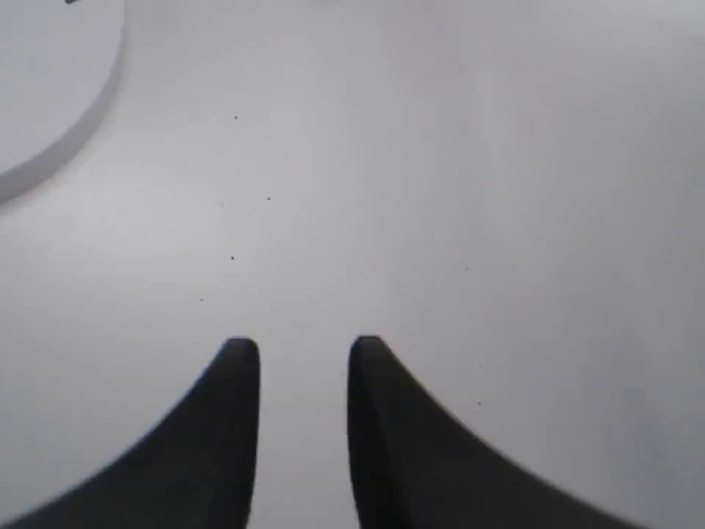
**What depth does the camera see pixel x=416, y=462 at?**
About 7.8 cm

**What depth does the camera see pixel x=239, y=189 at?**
About 26.0 cm

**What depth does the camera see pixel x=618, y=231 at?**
About 33.8 cm

